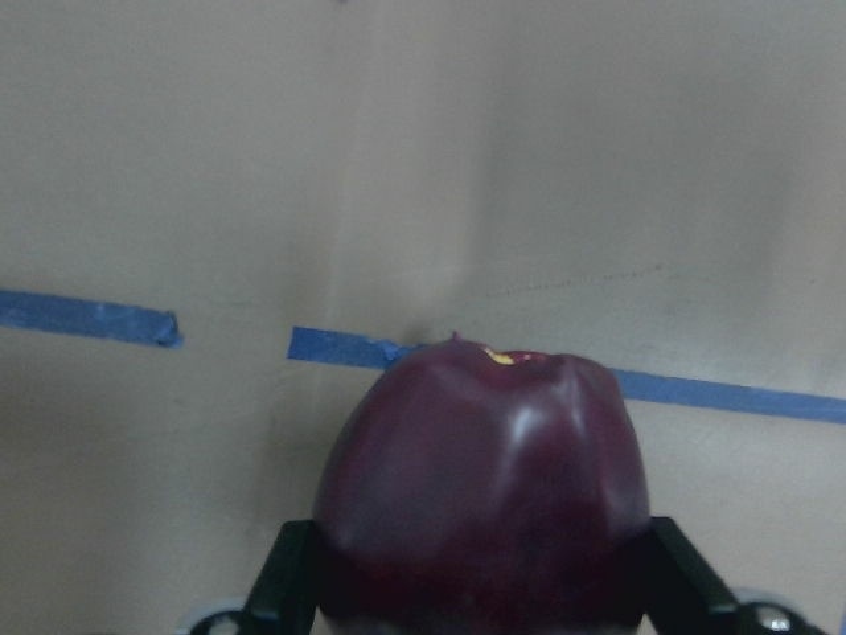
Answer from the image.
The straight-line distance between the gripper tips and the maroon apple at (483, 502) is 0.03 m.
